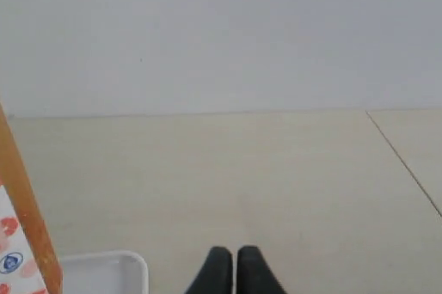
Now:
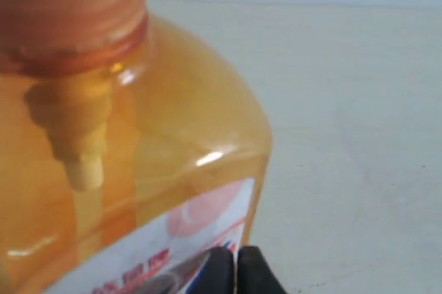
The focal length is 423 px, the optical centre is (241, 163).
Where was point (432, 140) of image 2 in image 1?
[309, 214]
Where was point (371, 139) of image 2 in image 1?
[262, 216]
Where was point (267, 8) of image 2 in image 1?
[196, 114]
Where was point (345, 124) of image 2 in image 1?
[244, 205]
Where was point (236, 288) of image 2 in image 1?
on the gripper
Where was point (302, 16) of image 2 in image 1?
[223, 119]
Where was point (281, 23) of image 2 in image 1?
[205, 126]
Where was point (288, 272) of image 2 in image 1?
out of view
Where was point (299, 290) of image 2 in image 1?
out of view
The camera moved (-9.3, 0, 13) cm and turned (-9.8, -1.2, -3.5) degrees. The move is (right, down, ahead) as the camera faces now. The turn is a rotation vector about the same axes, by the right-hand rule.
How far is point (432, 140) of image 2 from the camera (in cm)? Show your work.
Same point in image 1: (309, 214)
Lens distortion: small
Without the rotation = (309, 214) rotated by (9.8, 1.2, 3.5) degrees = (317, 146)
Parallax in x = 317 - 432 = -115 px
Pixels from centre = 317 - 241 = 76 px
Depth = (focal length · move right - pixels from centre · move ahead) / parallax = (423 · (-9.3) - 76 · 13) / (-115) = (-3933.9 - 988) / (-115) = -4921.9 / (-115) = 42.8 cm
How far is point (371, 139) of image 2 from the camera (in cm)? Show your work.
Same point in image 1: (262, 216)
Lens distortion: small
Without the rotation = (262, 216) rotated by (9.8, 1.2, 3.5) degrees = (270, 145)
Parallax in x = 270 - 371 = -101 px
Pixels from centre = 270 - 241 = 29 px
Depth = (focal length · move right - pixels from centre · move ahead) / parallax = (423 · (-9.3) - 29 · 13) / (-101) = (-3933.9 - 377) / (-101) = -4310.9 / (-101) = 42.7 cm
